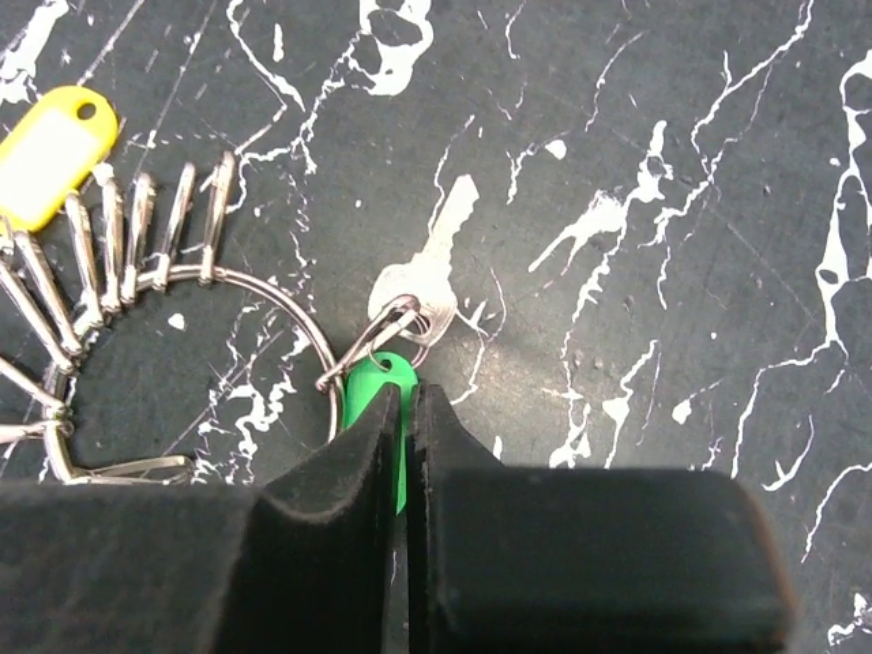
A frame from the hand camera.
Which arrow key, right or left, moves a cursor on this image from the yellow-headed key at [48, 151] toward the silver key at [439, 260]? right
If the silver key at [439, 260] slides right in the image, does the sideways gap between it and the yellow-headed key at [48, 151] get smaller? no
